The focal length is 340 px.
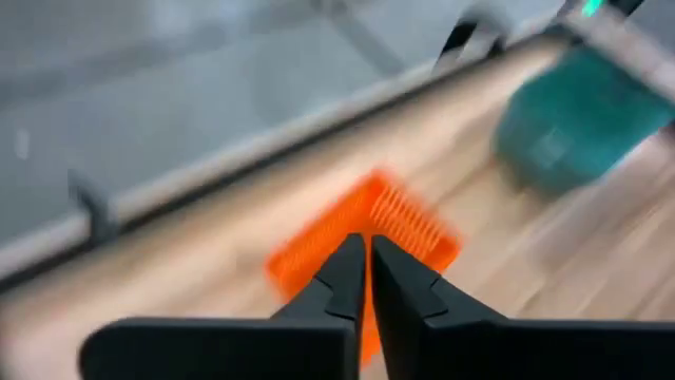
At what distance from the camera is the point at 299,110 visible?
5.279 feet

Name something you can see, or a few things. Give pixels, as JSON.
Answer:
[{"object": "red bin", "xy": [363, 228]}]

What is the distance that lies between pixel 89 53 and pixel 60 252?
1761 mm

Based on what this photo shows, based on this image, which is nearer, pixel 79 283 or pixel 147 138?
pixel 79 283

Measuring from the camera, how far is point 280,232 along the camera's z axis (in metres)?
0.366

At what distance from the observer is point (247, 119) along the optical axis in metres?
1.537

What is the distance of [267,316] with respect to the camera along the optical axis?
0.322 m

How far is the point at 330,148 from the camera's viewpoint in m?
0.432

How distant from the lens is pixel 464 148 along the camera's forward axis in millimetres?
465

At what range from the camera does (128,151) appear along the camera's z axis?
54.05 inches

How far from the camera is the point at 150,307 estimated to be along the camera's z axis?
310 mm

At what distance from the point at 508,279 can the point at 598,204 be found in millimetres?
191

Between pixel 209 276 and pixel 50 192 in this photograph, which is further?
pixel 50 192

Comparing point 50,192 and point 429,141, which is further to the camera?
point 50,192

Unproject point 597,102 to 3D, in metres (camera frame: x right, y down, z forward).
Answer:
(0.377, -0.131, 0.494)

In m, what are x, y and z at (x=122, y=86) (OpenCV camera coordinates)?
(-0.984, -0.484, 1.537)

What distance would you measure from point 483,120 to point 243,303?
40.5 centimetres

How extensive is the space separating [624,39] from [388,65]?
1.319 meters
